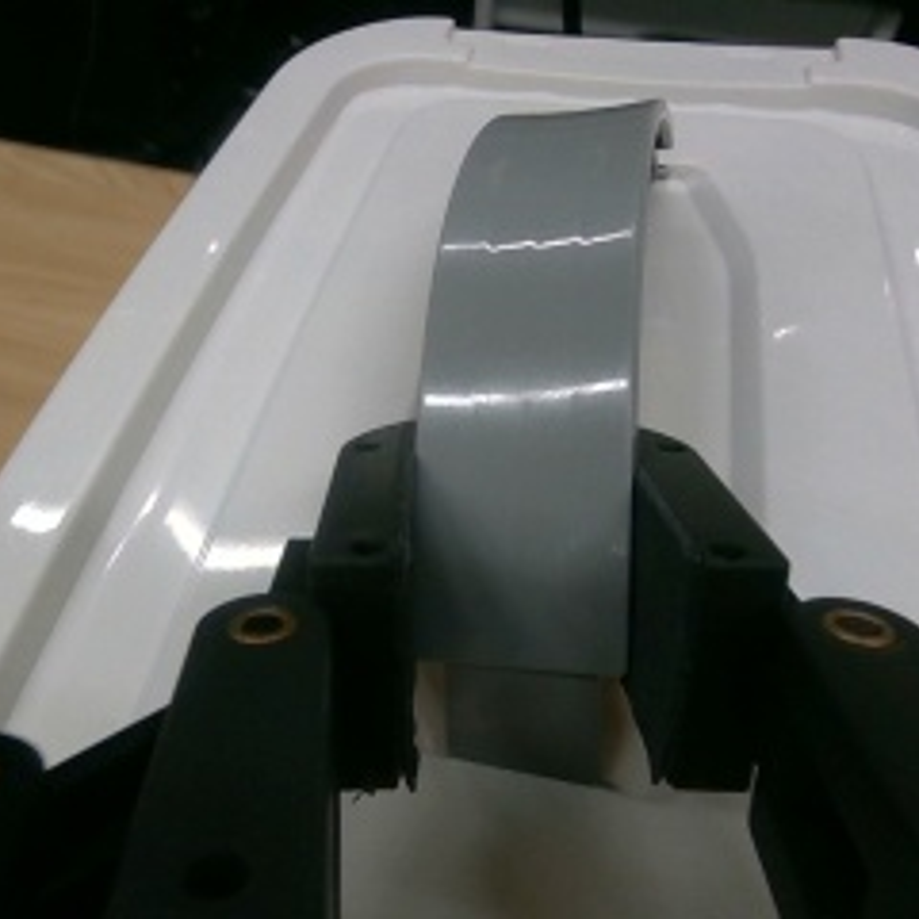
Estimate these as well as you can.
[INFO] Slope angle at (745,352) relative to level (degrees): 10°
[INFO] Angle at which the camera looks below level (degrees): 47°
